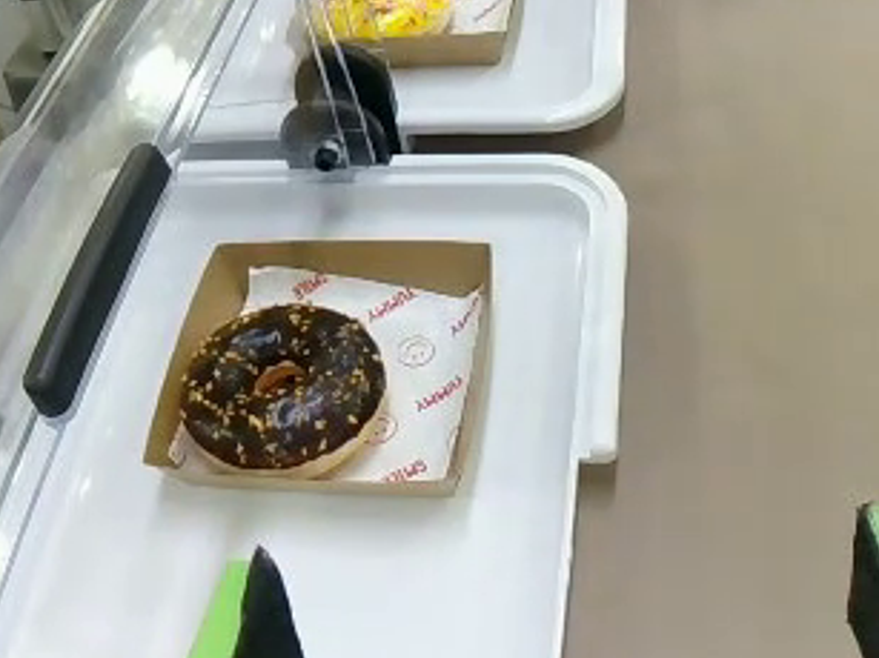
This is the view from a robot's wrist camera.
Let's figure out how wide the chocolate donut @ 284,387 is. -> 9.0 cm
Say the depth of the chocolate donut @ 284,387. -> 45.1 cm
